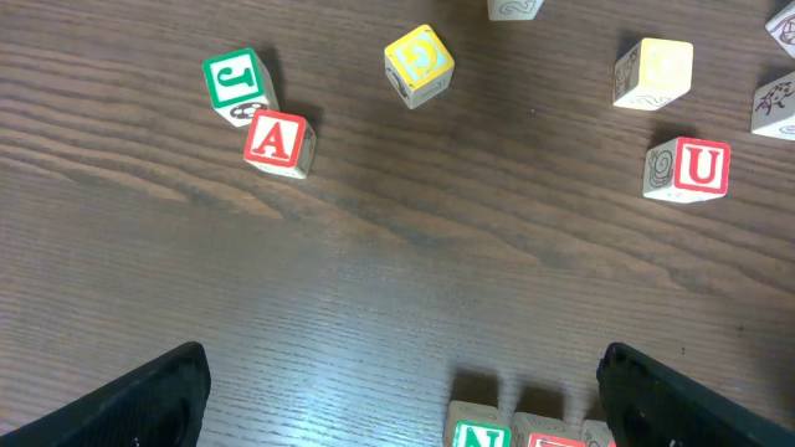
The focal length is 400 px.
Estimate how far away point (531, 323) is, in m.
0.245
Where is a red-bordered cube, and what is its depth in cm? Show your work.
Pixel: (280, 144)
Edge pixels: (249, 136), (313, 151)
Size in pixels = √((313 - 249)² + (151 - 136)²) = 66 px
True size ≈ 3.6 cm
Distance from the camera = focal length × true size / size in pixels = 400 × 3.6 / 66 = 21.8 cm
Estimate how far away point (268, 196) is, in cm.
25.2
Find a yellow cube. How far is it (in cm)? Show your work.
Pixel: (655, 67)
Edge pixels: (650, 109), (656, 38)
Size in pixels = √((656 - 650)² + (109 - 38)²) = 71 px
True size ≈ 4.0 cm
Distance from the camera = focal length × true size / size in pixels = 400 × 4.0 / 71 = 22.5 cm
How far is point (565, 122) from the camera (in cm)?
25.5
